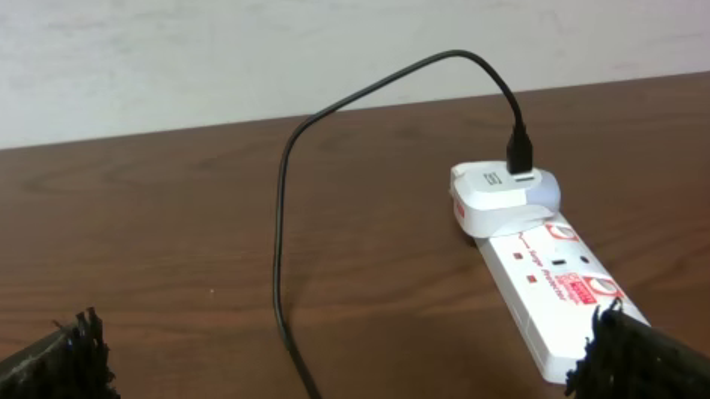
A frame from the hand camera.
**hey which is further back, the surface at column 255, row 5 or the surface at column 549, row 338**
surface at column 255, row 5

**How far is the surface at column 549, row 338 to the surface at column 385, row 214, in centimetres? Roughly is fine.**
18

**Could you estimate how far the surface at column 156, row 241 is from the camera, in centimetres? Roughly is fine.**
41

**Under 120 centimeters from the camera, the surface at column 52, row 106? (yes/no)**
Yes.

